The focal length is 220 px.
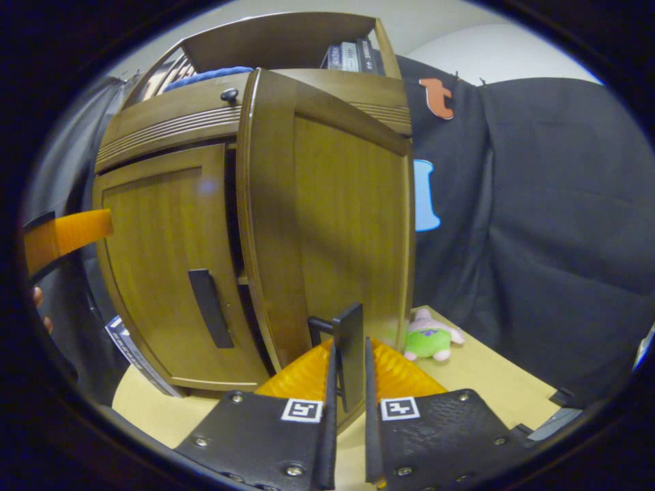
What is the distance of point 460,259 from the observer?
33.13 inches

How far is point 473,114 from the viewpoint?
2.328 ft

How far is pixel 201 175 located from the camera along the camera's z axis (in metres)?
0.245

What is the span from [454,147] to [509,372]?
3.137 feet

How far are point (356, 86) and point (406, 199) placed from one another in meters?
0.228

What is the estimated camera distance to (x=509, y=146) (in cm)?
63.7

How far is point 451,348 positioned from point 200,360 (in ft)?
2.102

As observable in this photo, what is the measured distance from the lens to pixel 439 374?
41.6 cm

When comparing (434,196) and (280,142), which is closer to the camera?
(280,142)

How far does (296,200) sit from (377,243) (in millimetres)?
138

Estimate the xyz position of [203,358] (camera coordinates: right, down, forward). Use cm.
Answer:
(-22.9, 22.3, 29.5)

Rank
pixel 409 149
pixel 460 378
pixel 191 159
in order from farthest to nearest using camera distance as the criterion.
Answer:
pixel 460 378, pixel 409 149, pixel 191 159

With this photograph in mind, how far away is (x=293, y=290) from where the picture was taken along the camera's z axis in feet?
0.517

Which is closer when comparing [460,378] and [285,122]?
[285,122]

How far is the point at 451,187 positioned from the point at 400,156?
622 millimetres

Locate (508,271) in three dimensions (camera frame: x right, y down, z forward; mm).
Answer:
(811, 131, 727)

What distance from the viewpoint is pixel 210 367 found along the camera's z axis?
30.0 centimetres

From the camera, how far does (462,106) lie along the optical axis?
2.303 ft

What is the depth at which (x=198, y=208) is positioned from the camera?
0.254 metres

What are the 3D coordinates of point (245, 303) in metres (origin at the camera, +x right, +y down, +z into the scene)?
(-0.126, 0.099, 0.305)

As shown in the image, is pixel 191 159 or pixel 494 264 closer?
pixel 191 159

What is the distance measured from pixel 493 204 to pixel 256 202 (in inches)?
42.57

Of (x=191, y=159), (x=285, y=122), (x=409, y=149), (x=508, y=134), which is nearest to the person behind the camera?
(x=285, y=122)
